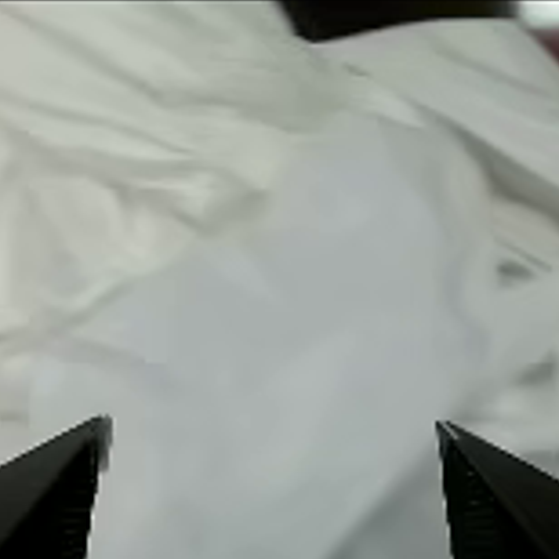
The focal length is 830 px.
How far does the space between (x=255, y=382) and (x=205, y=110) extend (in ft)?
0.364

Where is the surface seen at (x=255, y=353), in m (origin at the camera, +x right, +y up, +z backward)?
(-0.009, -0.028, -0.314)

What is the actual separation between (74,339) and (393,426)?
5.39 inches

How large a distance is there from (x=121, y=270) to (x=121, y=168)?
0.137 ft

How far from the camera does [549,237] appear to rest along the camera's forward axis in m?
0.286

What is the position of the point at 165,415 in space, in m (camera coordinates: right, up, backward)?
(-0.044, -0.053, -0.317)

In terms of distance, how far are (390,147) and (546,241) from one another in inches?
2.53

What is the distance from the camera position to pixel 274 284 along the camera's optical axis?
12.40 inches

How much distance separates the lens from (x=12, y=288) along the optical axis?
0.354 metres

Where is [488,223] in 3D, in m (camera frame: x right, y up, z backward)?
(0.073, 0.019, -0.294)

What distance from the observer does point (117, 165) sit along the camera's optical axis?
0.346 m

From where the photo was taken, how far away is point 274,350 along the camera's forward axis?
0.312 m

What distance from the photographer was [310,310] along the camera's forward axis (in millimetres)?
310

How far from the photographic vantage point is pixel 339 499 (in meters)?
0.293

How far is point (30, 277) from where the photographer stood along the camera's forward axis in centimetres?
35.4

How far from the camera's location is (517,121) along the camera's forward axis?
0.955 ft
